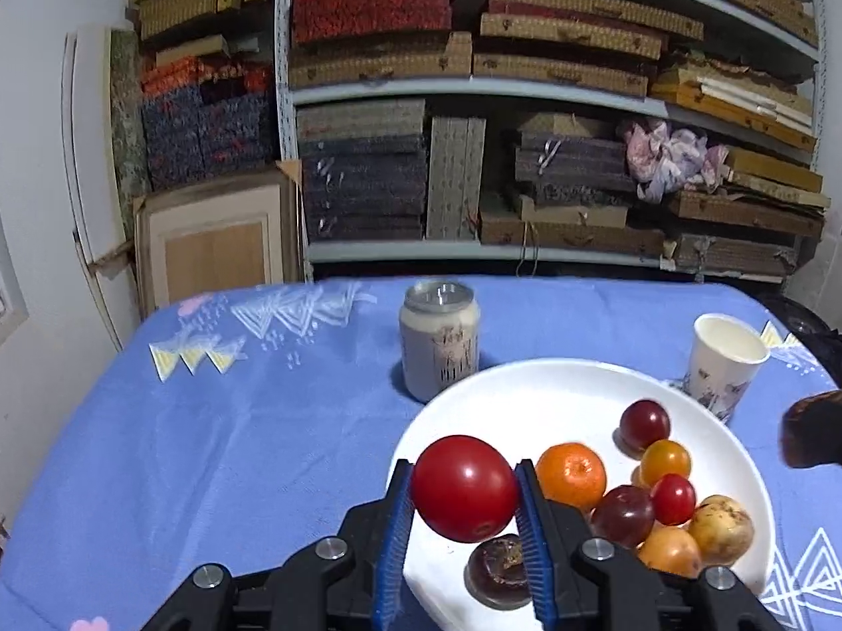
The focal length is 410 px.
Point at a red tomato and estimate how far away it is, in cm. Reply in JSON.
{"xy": [464, 489], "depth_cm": 10.0}
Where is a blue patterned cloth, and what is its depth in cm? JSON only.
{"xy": [216, 440], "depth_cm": 29.3}
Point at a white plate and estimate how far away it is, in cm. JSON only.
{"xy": [535, 399], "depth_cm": 32.0}
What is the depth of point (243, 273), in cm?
109.4
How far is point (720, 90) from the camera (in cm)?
84.9
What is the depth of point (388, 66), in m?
0.886
